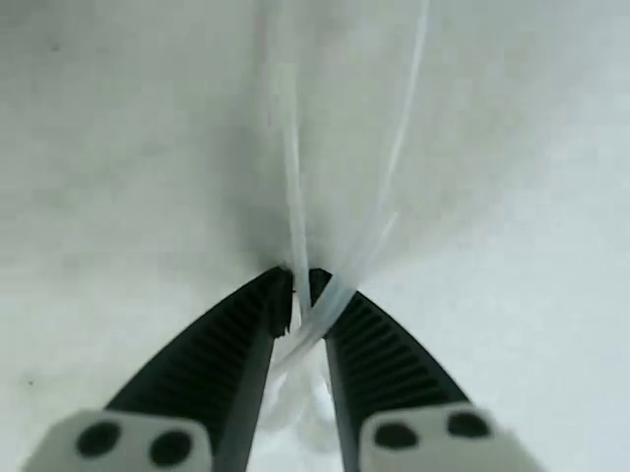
measured depth of point [523, 120]: 11 cm.
sensor-to-point [81, 331] distance: 14 cm.
more distant: point [20, 49] or point [459, 345]: Point [459, 345].
larger camera distance point [145, 207] or point [431, 448]: Point [145, 207].
distance from camera to point [220, 115]: 11 cm.
distance between point [220, 115] and point [20, 49]: 5 cm.
measured distance point [145, 207] to point [431, 448]: 9 cm.
